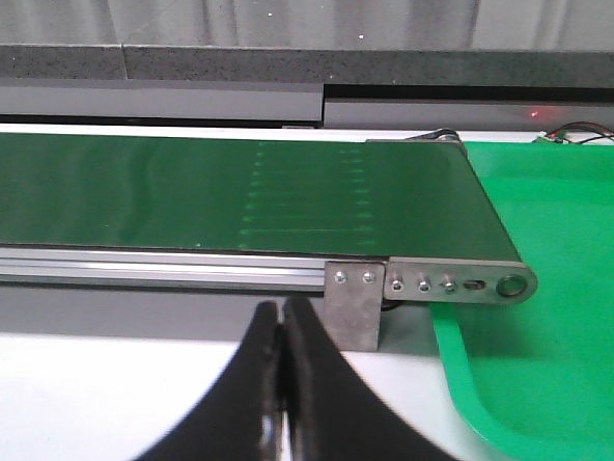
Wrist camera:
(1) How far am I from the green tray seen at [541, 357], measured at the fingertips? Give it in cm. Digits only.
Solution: 25.7
